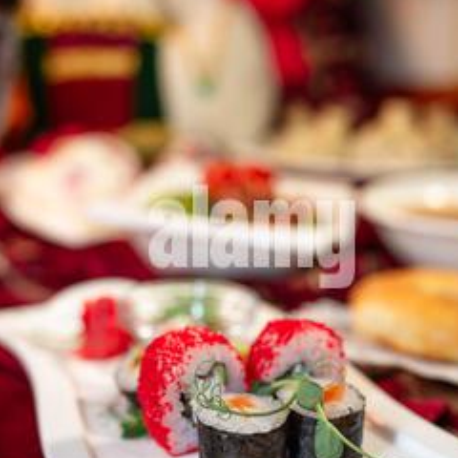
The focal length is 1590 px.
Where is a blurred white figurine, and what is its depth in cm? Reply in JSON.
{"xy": [203, 0], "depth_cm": 154.0}
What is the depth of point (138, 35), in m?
1.513
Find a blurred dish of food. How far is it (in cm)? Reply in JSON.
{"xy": [382, 140], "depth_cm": 132.7}
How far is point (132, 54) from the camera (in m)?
1.514
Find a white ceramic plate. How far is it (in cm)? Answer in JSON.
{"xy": [355, 166], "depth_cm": 128.0}
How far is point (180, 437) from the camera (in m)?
0.798
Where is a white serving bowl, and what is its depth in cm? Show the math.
Location: (235, 235)
Edges: (90, 216), (353, 233)
Apparent span = sqrt((353 - 90)**2 + (233 - 216)**2) = 264 px
True span ~ 18.1 cm
Depth = focal length * true span / apparent span = 1590 * 18.1 / 264 = 109.0 cm
